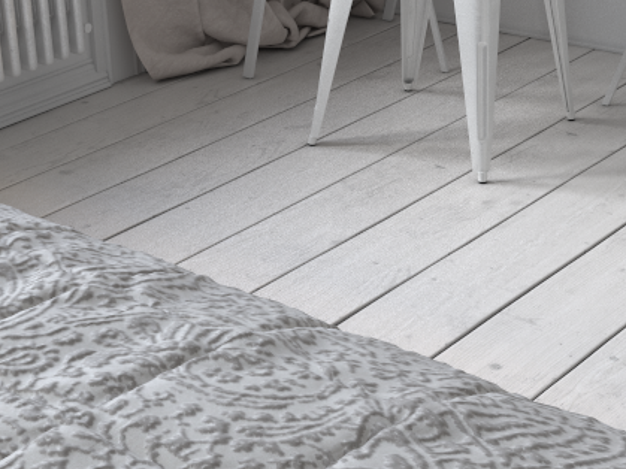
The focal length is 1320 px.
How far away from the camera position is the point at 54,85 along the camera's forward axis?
3.06 meters

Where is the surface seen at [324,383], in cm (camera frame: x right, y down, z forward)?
(1, 9, 81)

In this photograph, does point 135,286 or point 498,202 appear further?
point 498,202

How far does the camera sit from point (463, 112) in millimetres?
2950

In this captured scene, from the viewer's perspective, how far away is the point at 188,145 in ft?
9.22

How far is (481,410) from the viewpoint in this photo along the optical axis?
0.79 m

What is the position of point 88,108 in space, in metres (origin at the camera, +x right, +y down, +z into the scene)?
(-0.52, -0.29, 3.04)

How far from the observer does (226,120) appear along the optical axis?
295cm

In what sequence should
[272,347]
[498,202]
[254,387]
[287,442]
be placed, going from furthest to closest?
[498,202] → [272,347] → [254,387] → [287,442]

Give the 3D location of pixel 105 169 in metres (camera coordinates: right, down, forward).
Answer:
(-0.43, -0.13, 2.70)

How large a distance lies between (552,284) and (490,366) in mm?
286

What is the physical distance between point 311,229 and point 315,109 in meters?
0.42

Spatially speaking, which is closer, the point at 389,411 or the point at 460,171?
the point at 389,411

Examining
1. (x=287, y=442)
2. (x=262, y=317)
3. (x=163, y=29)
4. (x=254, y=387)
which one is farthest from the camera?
(x=163, y=29)

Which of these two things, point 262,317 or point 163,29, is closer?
point 262,317

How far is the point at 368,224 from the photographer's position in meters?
2.44

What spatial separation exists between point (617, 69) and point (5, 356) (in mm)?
2286

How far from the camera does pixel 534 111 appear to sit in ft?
9.67

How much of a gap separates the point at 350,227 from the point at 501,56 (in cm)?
104

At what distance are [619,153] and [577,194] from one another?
23 cm

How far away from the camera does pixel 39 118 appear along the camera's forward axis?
2.99 m

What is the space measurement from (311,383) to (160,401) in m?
0.09

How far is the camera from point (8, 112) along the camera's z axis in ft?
9.69
